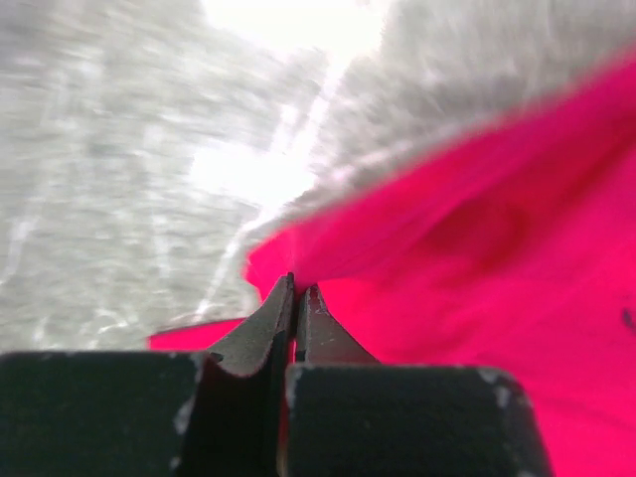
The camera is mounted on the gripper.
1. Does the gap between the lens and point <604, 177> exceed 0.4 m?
no
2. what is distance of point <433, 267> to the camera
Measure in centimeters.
22.1 cm
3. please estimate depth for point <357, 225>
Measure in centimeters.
21.6 cm
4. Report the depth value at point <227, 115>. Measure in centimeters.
21.1 cm
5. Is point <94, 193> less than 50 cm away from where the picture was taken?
yes
